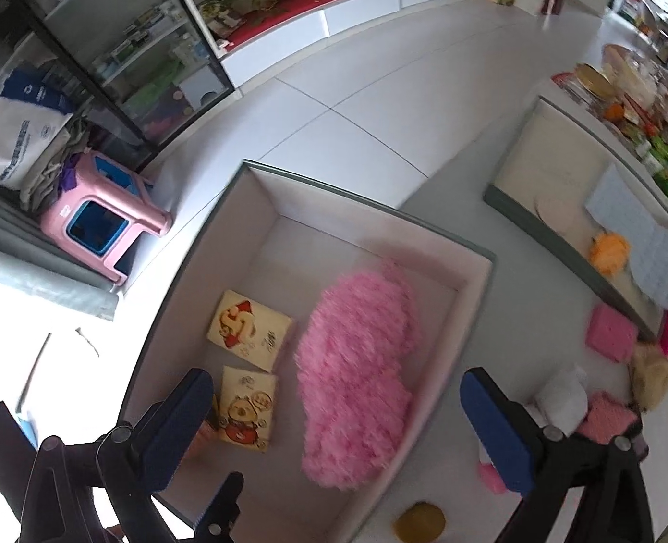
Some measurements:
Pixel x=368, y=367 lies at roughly 18.1 centimeters from the camera.
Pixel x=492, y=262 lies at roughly 15.9 centimeters from the camera.
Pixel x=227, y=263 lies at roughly 23.7 centimeters from the camera.
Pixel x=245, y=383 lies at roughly 22.2 centimeters from the camera.
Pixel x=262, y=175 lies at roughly 21.0 centimeters from the camera.
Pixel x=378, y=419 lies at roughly 16.2 centimeters from the camera.
